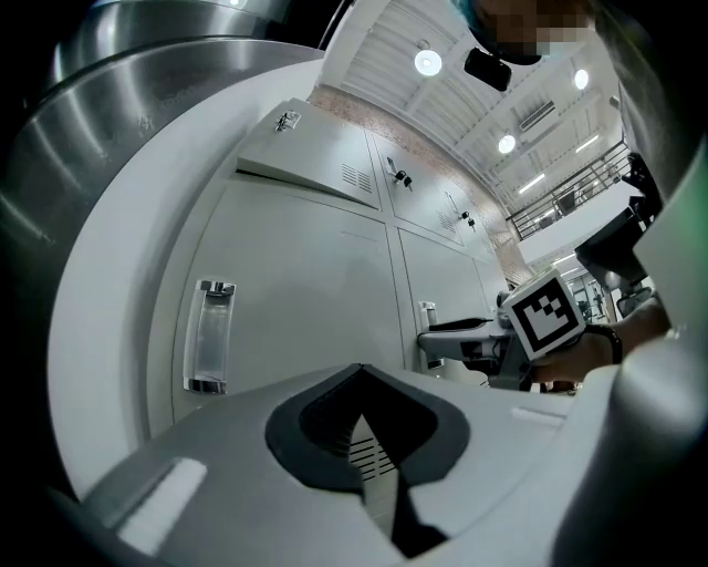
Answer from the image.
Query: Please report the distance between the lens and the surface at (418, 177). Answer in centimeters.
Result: It's roughly 47.7 cm from the lens.
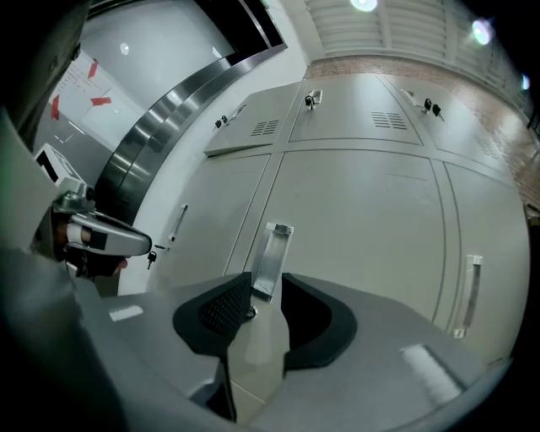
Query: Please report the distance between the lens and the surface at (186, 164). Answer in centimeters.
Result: It's roughly 38.7 cm from the lens.
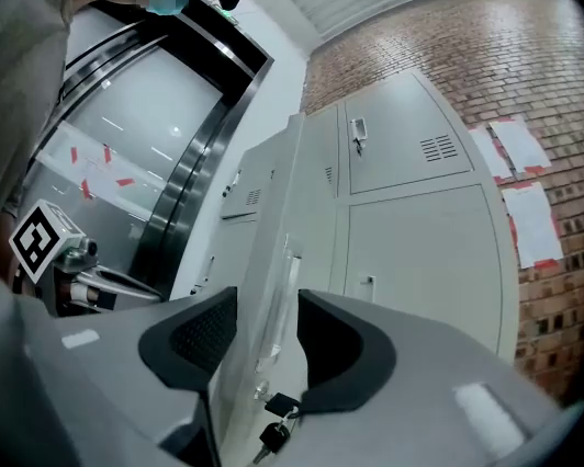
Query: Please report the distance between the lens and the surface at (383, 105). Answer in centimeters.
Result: It's roughly 36.6 cm from the lens.
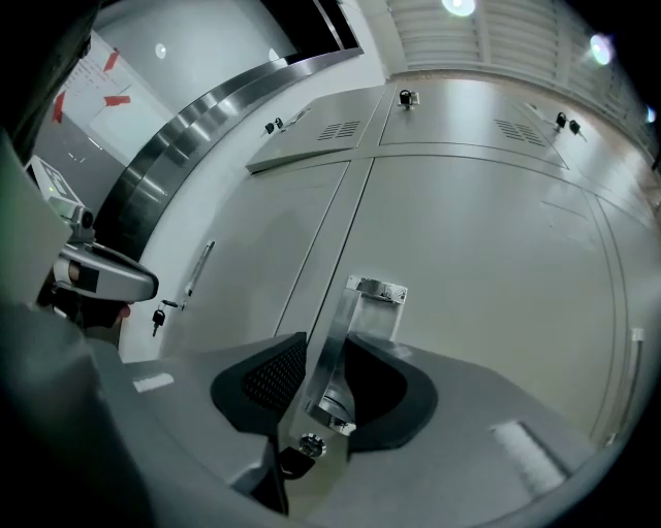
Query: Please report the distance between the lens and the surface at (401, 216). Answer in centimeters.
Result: It's roughly 12.5 cm from the lens.
